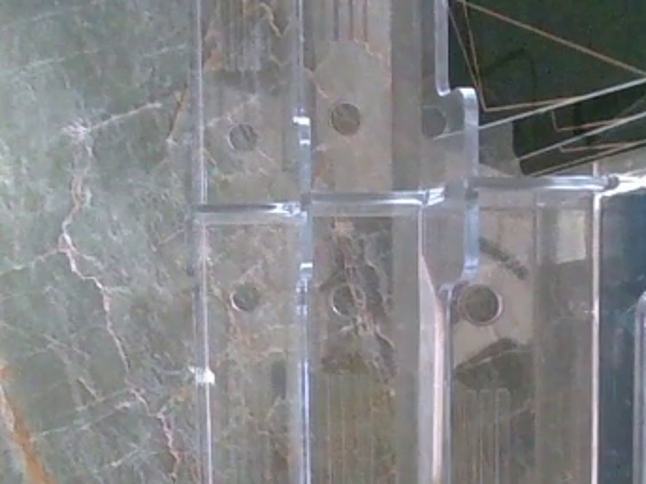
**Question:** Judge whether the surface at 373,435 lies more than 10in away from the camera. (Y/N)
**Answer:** N

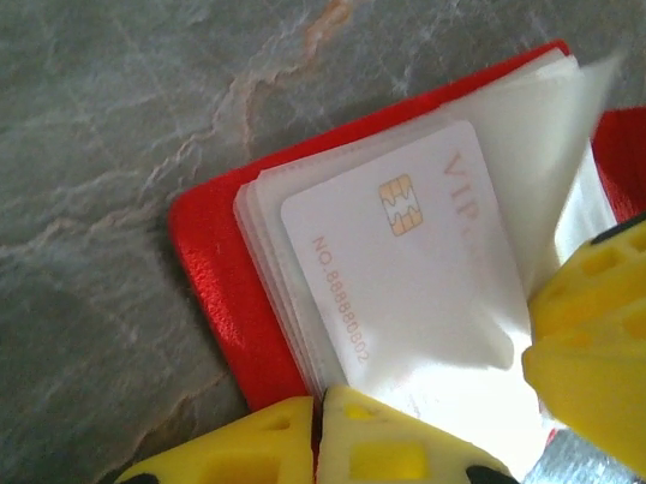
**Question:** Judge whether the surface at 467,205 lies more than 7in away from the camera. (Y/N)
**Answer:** N

